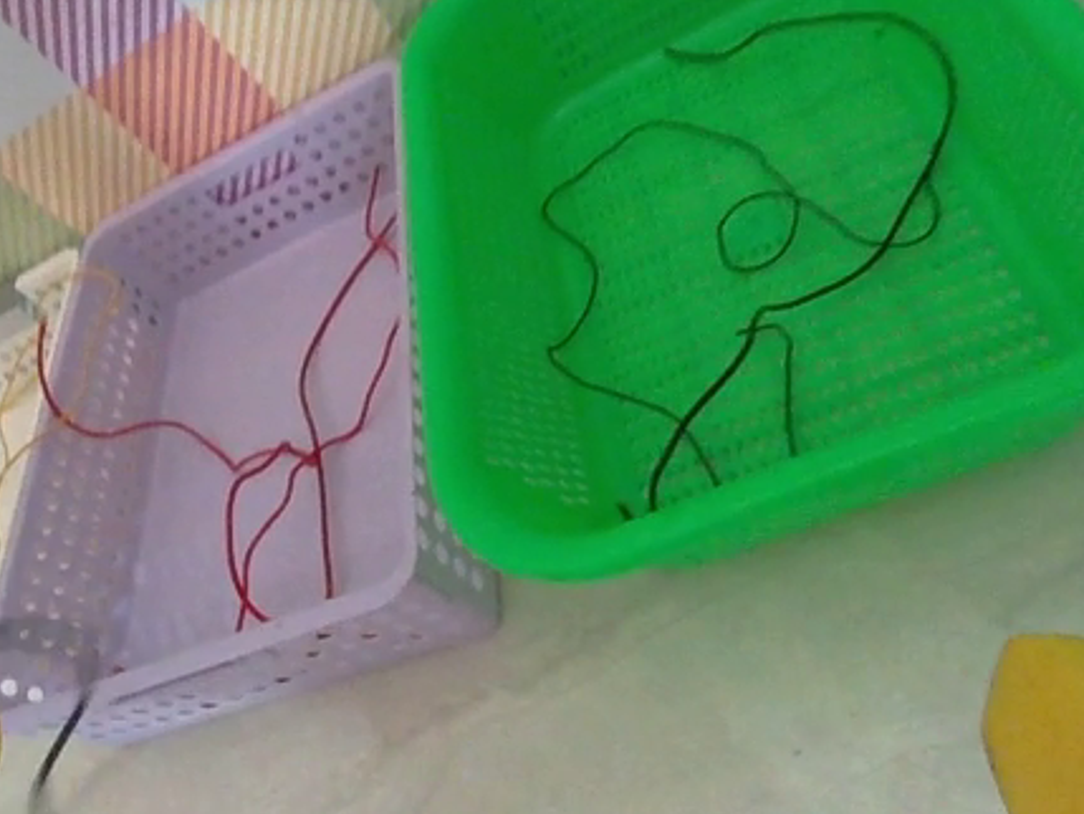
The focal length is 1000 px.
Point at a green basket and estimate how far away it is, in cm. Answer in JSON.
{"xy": [675, 102], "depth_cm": 54.7}
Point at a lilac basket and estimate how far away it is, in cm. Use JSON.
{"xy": [226, 264], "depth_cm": 68.5}
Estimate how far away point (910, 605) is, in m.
0.349
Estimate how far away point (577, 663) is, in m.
0.404
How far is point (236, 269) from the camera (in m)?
0.687
